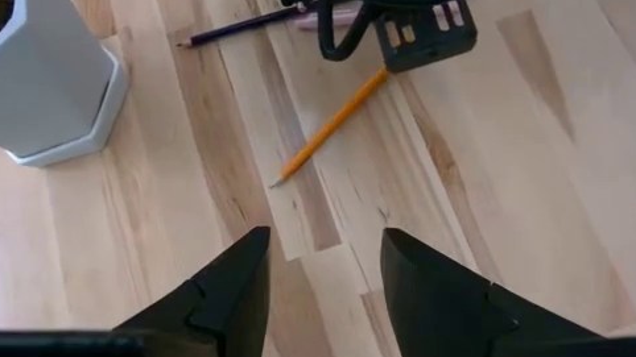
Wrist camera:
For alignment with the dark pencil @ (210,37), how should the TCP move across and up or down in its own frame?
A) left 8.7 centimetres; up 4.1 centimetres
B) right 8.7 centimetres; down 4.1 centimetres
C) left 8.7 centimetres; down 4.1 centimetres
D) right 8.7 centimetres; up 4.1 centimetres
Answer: A) left 8.7 centimetres; up 4.1 centimetres
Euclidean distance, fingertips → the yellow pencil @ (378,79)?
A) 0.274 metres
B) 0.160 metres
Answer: A) 0.274 metres
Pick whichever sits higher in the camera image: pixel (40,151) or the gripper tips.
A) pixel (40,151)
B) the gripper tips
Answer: A) pixel (40,151)
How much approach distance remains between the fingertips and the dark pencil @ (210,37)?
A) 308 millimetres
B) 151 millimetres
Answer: A) 308 millimetres
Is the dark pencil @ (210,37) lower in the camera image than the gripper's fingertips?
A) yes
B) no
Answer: B) no
